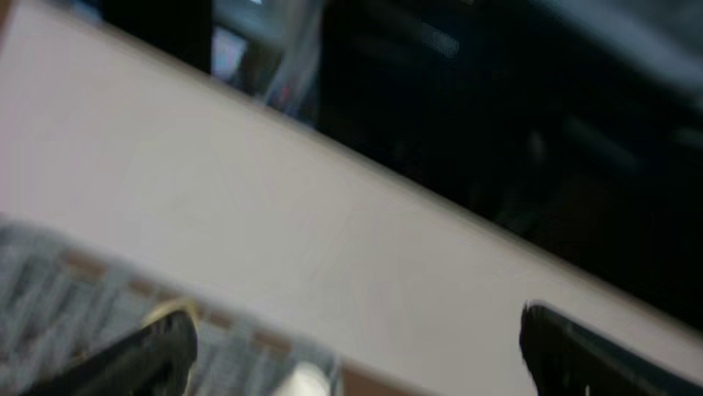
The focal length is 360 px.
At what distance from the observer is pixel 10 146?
0.600 meters

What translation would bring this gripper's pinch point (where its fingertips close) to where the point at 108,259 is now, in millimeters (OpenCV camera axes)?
(-345, 51, 402)

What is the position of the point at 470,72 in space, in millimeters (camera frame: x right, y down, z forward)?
(216, -235, 659)

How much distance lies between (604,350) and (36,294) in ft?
2.101

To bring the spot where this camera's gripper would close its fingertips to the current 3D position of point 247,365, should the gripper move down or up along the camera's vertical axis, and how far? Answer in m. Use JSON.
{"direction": "down", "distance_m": 0.217}

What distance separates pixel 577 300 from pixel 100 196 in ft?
3.153

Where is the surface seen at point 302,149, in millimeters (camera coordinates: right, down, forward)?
(-93, -90, 648)

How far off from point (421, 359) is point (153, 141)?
2.192ft

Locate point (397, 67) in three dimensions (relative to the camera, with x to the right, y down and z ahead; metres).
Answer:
(0.078, -0.239, 0.649)

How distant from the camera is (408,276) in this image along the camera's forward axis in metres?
0.708

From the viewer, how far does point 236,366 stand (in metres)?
0.531

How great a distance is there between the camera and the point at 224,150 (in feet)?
2.081

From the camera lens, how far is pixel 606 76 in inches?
26.61

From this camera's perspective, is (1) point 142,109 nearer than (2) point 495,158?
Yes

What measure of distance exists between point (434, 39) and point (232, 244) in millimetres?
529

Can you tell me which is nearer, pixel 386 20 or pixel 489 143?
pixel 386 20

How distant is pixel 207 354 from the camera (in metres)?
0.519

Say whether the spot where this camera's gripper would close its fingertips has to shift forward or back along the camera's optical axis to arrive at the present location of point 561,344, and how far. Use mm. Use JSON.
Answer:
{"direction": "back", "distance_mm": 18}

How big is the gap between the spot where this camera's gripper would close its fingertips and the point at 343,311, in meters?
0.642

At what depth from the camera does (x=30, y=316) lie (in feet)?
1.476

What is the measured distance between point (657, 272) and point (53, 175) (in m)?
1.203

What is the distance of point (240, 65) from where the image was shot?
63.0cm

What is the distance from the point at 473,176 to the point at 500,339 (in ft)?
1.166

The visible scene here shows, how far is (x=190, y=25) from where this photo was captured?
613 millimetres
